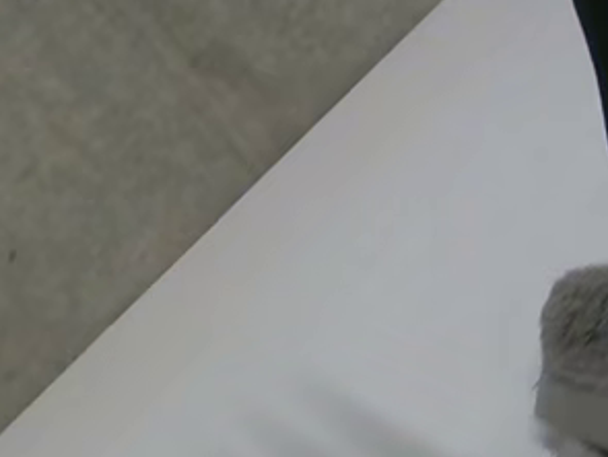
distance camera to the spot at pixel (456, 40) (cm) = 66.9
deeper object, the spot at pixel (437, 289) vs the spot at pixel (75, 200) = spot at pixel (75, 200)
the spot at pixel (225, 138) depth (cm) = 70.8
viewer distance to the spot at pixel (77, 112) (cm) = 64.6
